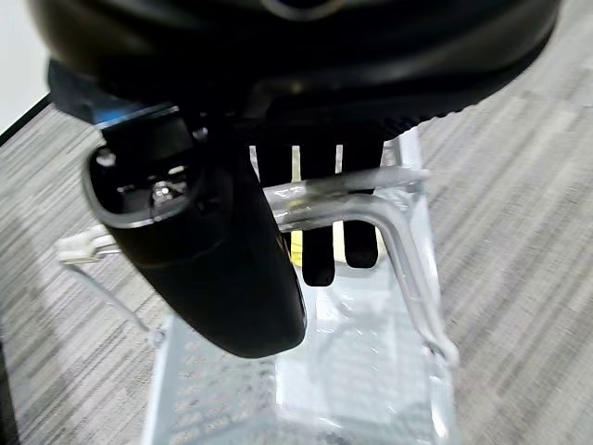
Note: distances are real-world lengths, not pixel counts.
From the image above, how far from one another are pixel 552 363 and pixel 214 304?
663 mm

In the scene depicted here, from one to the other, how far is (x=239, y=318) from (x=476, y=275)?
2.180ft

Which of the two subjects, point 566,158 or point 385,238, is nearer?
point 385,238

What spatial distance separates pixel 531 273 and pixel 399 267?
0.625 metres

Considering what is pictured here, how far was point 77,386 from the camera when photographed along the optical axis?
2.611ft

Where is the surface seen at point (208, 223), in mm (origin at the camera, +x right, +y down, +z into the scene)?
(-17, -1, 54)

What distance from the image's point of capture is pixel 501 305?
0.554m

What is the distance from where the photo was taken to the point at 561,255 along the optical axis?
0.562 metres

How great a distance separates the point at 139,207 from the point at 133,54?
2.5cm

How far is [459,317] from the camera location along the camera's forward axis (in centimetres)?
56.8

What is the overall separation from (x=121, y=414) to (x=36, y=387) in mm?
374

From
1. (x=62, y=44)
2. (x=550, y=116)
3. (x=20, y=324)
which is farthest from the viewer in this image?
(x=20, y=324)

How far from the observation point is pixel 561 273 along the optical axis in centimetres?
54.7

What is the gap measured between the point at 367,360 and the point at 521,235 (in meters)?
0.507

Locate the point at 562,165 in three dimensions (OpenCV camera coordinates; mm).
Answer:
(630, -154, 656)

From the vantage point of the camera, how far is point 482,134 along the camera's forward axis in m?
0.772

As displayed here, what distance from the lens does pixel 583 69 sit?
2.524ft

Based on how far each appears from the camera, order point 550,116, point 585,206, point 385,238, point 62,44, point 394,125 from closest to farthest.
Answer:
point 62,44 < point 394,125 < point 385,238 < point 585,206 < point 550,116

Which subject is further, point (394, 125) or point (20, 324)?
point (20, 324)

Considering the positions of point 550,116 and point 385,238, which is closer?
point 385,238

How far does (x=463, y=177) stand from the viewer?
0.725 m

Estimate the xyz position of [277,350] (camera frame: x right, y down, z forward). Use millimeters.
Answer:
(-6, 38, 88)

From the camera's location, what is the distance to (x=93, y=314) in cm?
91.5
